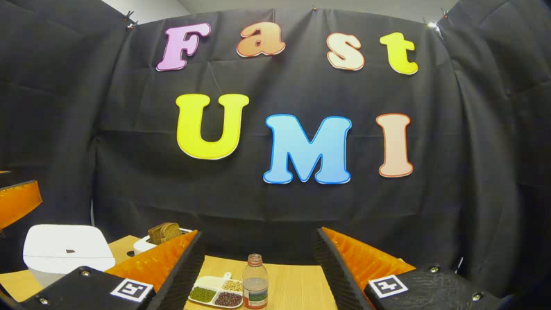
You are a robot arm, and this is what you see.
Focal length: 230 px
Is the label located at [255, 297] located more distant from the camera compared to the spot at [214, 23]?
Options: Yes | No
No
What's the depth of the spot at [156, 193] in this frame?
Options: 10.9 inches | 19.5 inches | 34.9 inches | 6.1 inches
34.9 inches
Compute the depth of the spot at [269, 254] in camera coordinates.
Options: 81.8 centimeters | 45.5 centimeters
81.8 centimeters
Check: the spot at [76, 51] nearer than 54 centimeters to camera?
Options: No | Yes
No
